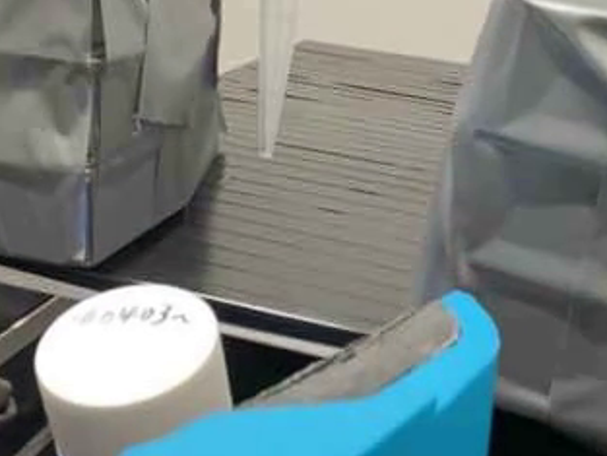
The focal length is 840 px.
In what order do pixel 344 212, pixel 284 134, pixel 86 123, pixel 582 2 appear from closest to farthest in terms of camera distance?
pixel 582 2 → pixel 86 123 → pixel 344 212 → pixel 284 134

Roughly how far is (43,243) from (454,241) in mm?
144

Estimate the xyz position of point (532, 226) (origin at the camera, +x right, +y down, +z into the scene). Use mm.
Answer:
(58, 0, 211)

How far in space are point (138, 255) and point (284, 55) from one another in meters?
0.124

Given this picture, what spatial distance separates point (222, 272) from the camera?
0.999 ft

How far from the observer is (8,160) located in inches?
11.15

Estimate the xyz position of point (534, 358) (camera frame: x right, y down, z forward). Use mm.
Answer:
(62, 35, 224)

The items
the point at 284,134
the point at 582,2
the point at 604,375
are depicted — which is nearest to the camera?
the point at 582,2

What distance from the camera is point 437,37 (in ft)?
2.545

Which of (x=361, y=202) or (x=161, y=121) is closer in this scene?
(x=161, y=121)

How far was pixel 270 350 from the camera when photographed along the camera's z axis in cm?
28.6

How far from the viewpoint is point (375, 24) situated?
785 millimetres

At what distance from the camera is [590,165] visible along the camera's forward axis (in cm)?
20.1

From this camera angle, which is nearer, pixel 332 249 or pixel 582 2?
pixel 582 2

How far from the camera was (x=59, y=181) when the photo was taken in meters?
0.280

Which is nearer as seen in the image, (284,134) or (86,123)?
(86,123)

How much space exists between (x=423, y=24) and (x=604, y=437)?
23.68 inches

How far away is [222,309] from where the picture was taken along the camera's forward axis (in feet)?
0.935

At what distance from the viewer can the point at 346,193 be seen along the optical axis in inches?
15.50

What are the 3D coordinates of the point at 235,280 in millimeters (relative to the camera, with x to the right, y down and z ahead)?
(-24, 19, 300)

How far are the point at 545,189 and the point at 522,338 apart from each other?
4.3 centimetres

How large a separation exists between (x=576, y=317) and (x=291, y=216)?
165 mm

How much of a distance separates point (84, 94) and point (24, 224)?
0.170ft
